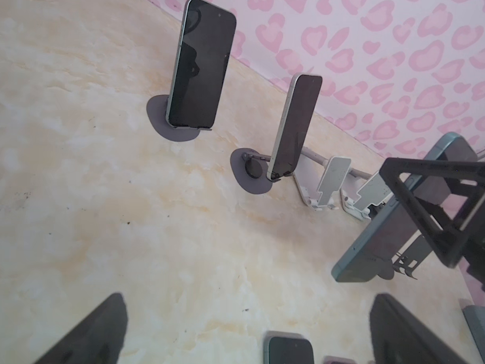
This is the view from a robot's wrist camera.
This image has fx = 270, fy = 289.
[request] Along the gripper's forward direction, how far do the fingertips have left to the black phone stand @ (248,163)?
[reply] 334 millimetres forward.
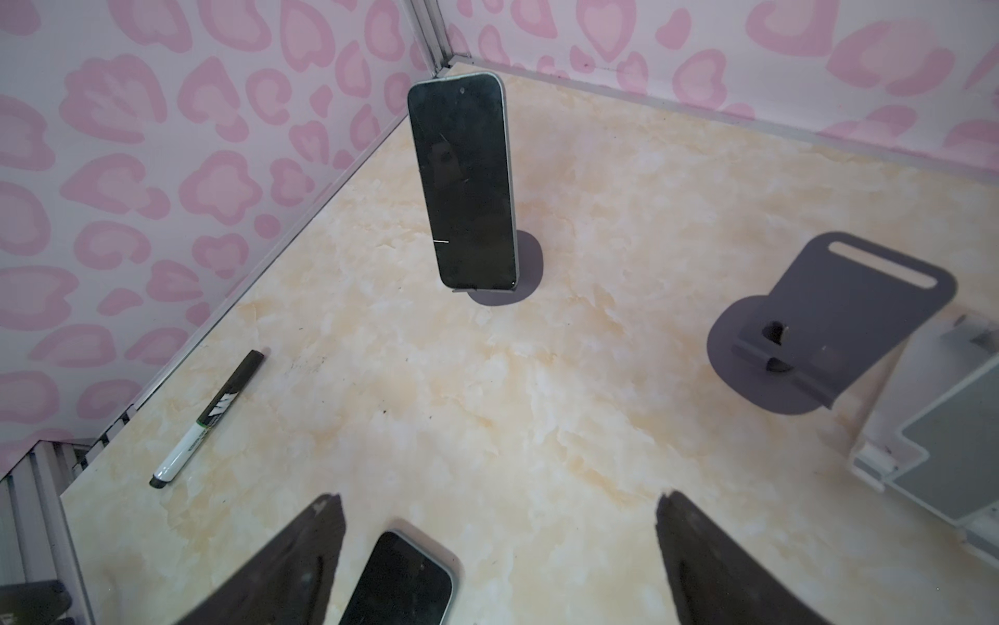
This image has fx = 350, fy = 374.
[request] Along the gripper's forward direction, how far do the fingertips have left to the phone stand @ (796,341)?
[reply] 119 millimetres forward.
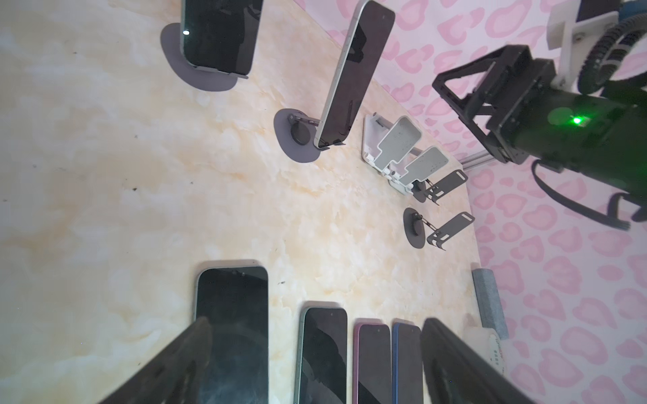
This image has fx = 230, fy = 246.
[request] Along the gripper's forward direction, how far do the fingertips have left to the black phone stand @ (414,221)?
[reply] 356 millimetres forward.
